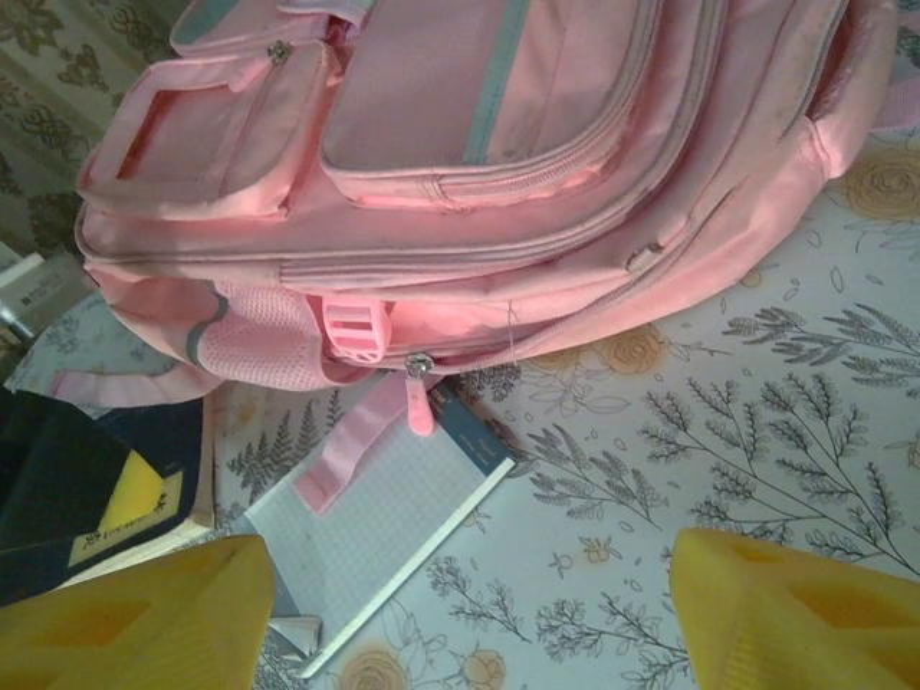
Advance the TCP 10 inches along its approach direction: would it remain short of the grid notebook @ 388,502? (yes/no)
no
Camera view: the grid notebook @ 388,502 left or right of the gripper?
left
